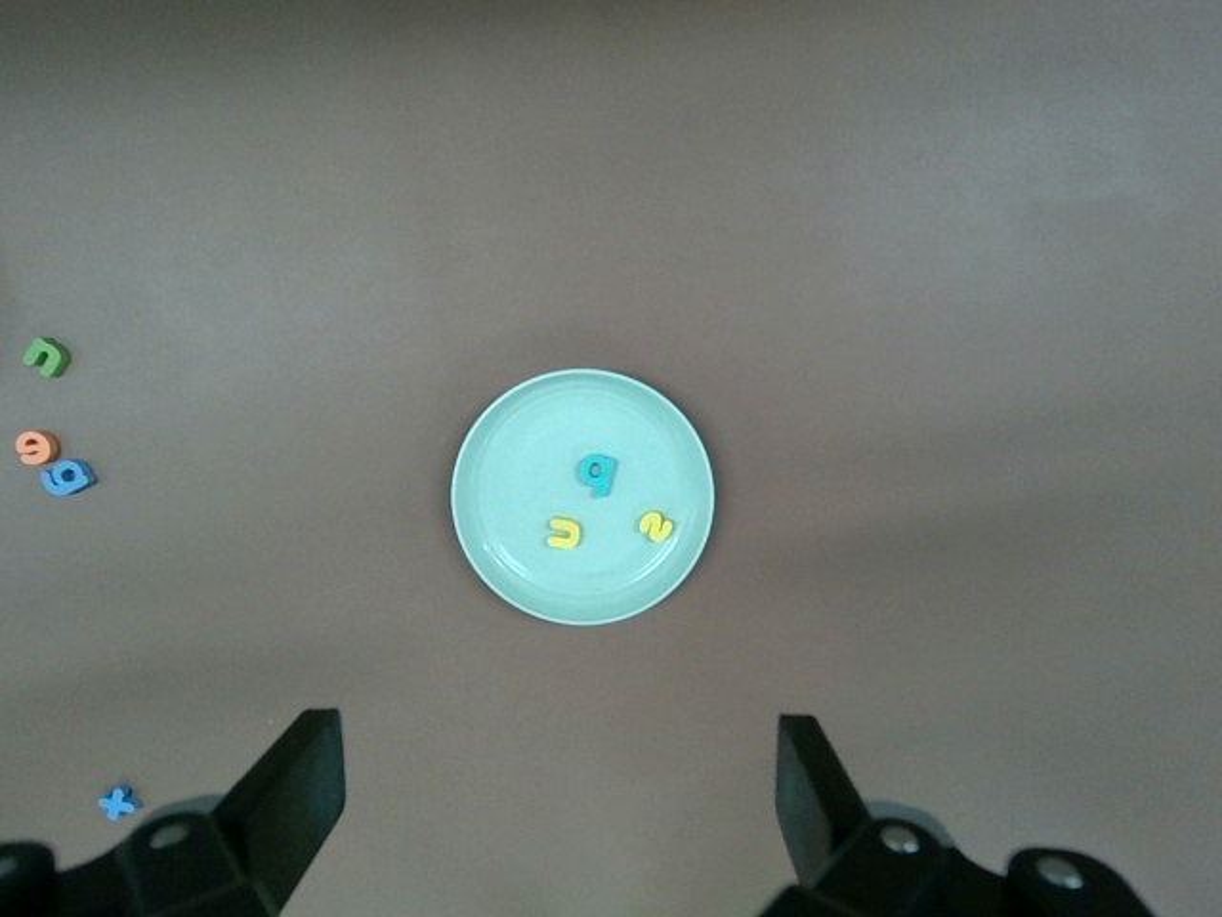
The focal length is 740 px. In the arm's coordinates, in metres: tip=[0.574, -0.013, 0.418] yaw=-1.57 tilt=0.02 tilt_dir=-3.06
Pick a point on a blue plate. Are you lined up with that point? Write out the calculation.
Blue plate: at (583, 476)
Spot straight below the gripper: (595, 464)
Gap right in the picture ≈ -0.010 m
Gap up in the picture ≈ -0.009 m
Picture right, in the arm's axes = (cos(yaw), sin(yaw)) = (cos(-1.57), sin(-1.57)) = (0.001, -1.000)
Picture up, in the arm's axes = (-sin(yaw), cos(yaw)) = (1.000, 0.001)
Move = gap right × picture right + gap up × picture up = -0.010 × (0.001, -1.000) + (-0.009) × (1.000, 0.001) = (-0.009, 0.010) m
Target = tip + move = (0.574, -0.013) + (-0.009, 0.010) = (0.565, -0.003) m
Distance to move = √((-0.009)² + 0.010²) = 0.013 m
Lined up (within 0.02 m)? 0.013 < 0.02, so yes
